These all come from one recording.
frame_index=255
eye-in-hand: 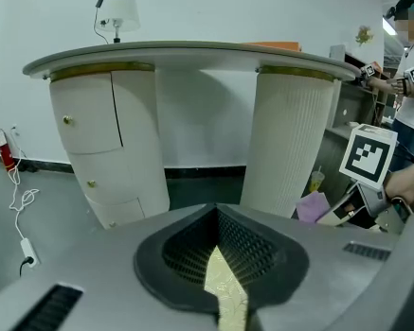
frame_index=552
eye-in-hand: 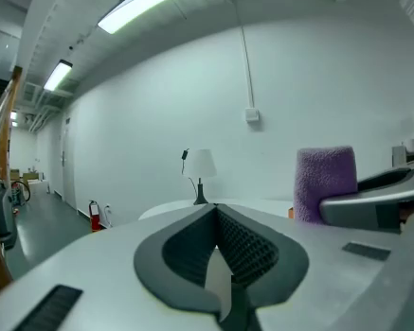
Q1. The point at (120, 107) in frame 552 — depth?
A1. Around 150.1 cm.

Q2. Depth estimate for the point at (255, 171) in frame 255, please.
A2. Maybe 56.2 cm.

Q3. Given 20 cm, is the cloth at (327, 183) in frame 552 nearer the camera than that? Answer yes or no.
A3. yes

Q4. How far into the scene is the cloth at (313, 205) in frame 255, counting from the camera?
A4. It's about 23.1 cm away.

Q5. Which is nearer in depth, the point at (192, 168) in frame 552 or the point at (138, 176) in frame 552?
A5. The point at (192, 168) in frame 552 is closer.

